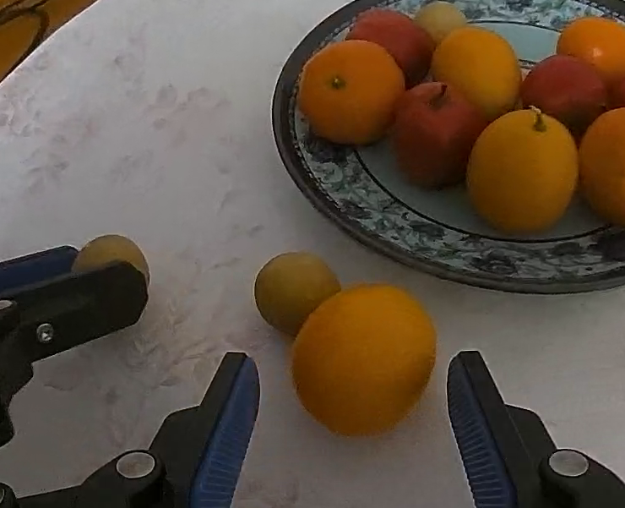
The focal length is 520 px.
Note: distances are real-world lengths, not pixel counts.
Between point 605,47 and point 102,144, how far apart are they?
213 millimetres

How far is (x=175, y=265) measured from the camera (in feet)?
0.575

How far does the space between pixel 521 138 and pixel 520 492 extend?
0.092 m

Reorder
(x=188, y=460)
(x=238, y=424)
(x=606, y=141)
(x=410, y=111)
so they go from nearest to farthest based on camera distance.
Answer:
(x=188, y=460)
(x=238, y=424)
(x=606, y=141)
(x=410, y=111)

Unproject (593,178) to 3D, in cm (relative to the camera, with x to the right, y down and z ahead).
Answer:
(7.8, -2.1, 13.0)

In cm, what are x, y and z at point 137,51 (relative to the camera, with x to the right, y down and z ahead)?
(-10.1, -11.3, 26.8)

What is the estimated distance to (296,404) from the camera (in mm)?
140

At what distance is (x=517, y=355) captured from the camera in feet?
0.440

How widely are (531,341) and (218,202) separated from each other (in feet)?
0.384

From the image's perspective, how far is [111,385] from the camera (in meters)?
0.153

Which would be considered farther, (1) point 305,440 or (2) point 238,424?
(1) point 305,440

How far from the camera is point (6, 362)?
0.093 metres

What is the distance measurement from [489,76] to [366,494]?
132 mm

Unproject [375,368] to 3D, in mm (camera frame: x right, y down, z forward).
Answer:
(14, 25, 113)

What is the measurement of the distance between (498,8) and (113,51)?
21.4 centimetres

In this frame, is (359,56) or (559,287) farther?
(359,56)

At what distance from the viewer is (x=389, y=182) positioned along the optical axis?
0.170m

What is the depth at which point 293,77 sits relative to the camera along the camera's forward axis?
0.633 feet

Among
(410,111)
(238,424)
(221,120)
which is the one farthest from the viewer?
(221,120)

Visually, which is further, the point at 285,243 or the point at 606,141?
the point at 285,243

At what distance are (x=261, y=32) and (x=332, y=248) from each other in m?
0.144

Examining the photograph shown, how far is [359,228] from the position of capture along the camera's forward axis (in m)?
0.146

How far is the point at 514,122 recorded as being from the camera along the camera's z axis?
12.9cm
